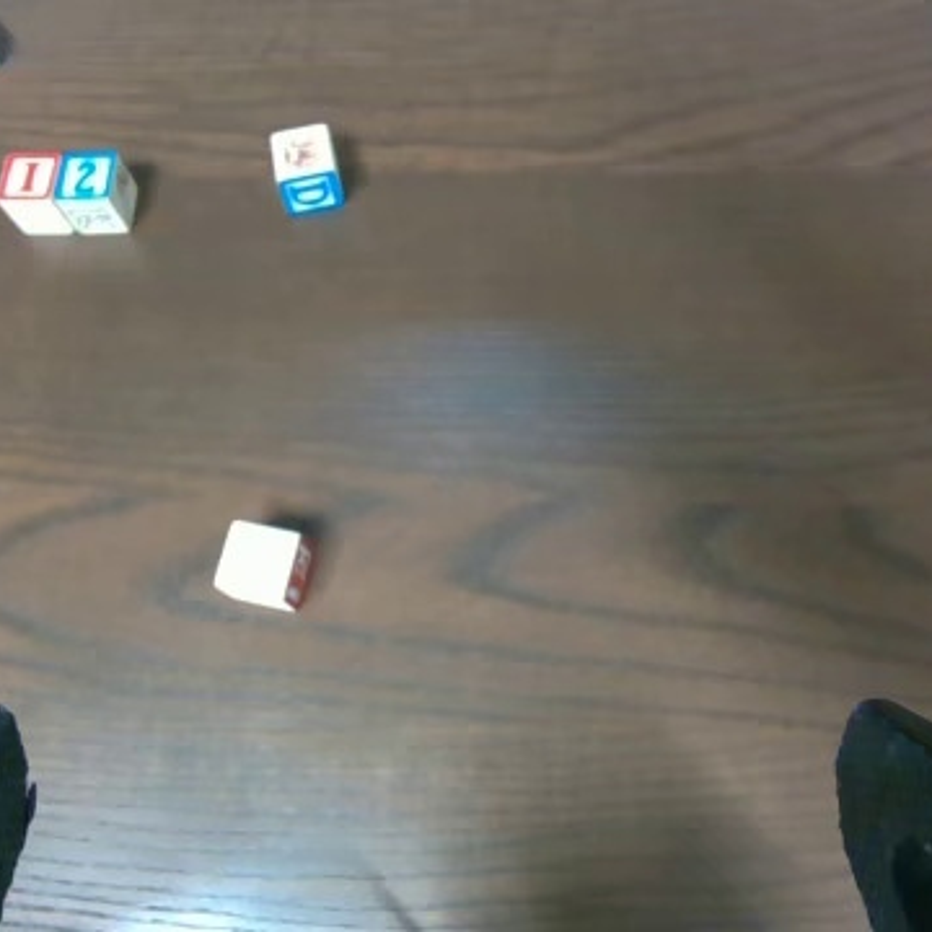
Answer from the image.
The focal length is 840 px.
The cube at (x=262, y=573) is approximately 3.8 cm in width.
